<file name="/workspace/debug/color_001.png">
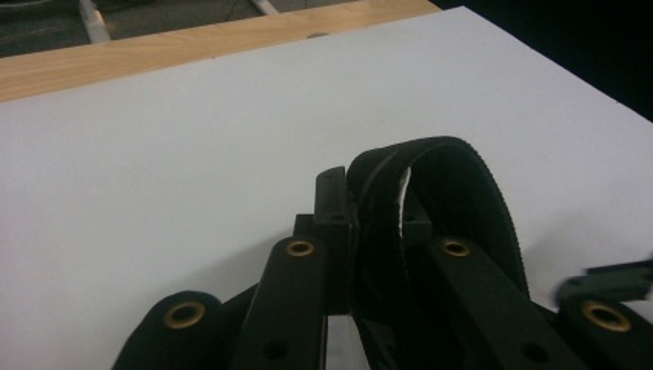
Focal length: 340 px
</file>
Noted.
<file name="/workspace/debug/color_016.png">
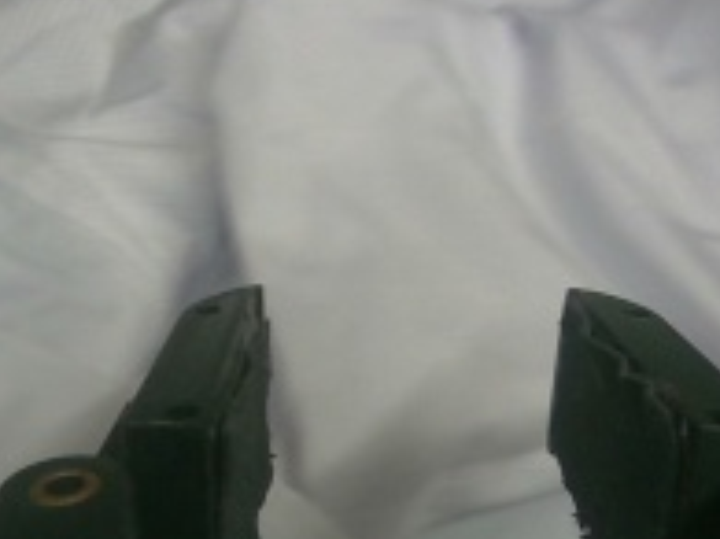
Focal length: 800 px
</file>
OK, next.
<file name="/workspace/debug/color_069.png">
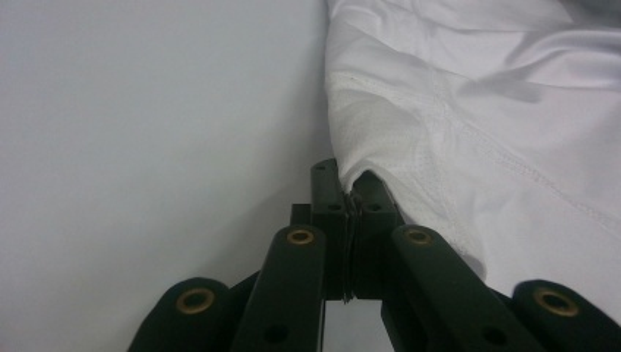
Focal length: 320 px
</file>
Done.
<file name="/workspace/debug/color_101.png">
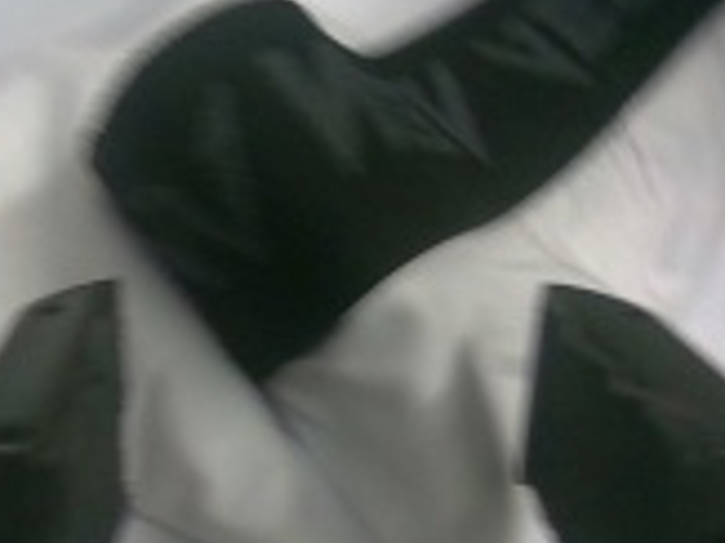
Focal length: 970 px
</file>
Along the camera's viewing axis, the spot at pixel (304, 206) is 10.3 cm out.
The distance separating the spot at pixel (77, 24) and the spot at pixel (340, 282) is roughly 10.4 cm.
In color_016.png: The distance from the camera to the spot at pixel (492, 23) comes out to 24.4 cm.
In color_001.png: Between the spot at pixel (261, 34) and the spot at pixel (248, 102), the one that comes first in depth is the spot at pixel (248, 102).
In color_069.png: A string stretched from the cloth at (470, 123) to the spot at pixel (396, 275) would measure 13.3 cm.
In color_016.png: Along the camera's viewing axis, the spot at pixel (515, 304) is 17.7 cm out.
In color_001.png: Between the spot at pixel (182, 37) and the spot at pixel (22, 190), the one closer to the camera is the spot at pixel (22, 190).
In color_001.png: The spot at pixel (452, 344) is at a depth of 6.2 cm.
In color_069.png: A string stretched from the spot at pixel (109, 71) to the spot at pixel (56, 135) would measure 4.1 cm.
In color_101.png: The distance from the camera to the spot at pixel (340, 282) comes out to 10.7 cm.
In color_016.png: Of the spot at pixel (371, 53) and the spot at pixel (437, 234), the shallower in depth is the spot at pixel (437, 234).
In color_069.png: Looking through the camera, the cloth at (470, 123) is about 17.3 cm away.
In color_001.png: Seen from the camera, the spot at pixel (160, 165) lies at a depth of 24.4 cm.
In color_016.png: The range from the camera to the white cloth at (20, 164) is 17.4 cm.
